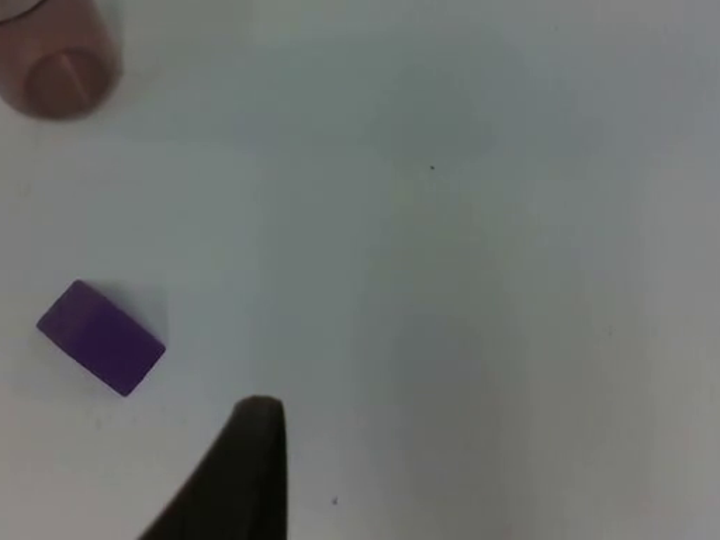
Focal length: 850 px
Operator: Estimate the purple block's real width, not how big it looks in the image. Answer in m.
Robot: 0.028 meters
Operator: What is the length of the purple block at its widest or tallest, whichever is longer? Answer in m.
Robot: 0.056 meters
